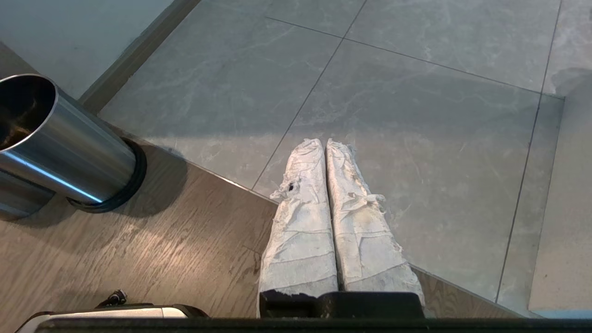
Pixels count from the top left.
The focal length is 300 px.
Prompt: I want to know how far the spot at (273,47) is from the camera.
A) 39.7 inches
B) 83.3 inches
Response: A) 39.7 inches

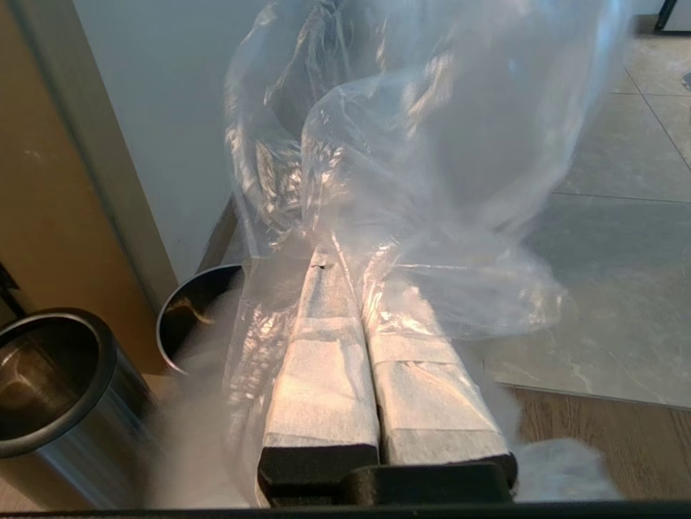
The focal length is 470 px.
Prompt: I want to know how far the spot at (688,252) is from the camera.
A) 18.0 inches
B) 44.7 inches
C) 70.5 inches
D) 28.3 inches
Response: B) 44.7 inches

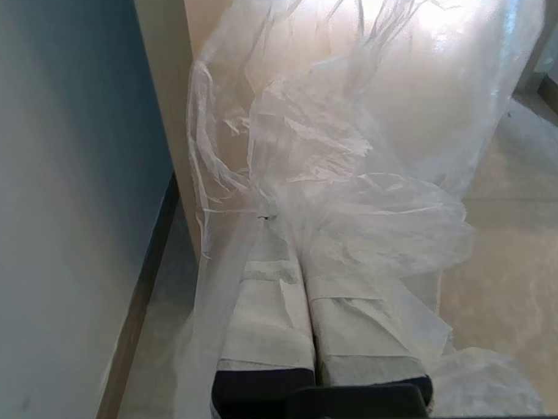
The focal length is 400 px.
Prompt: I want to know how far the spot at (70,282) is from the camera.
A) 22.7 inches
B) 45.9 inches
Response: A) 22.7 inches

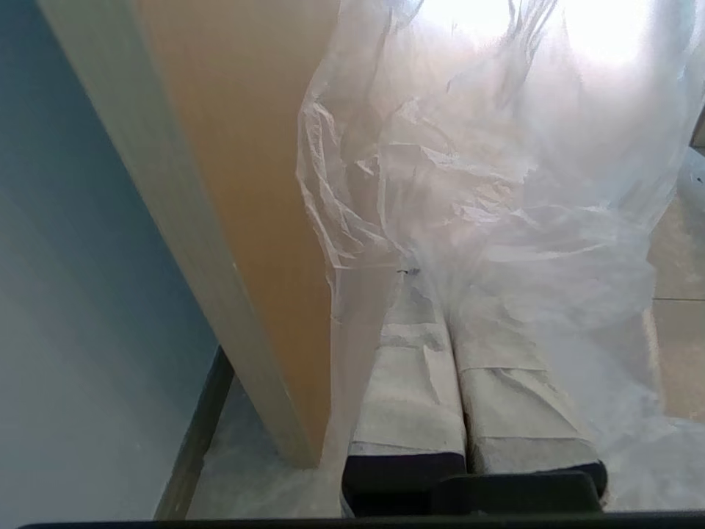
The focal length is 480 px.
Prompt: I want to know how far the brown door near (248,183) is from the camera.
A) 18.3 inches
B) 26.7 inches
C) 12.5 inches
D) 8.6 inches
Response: A) 18.3 inches

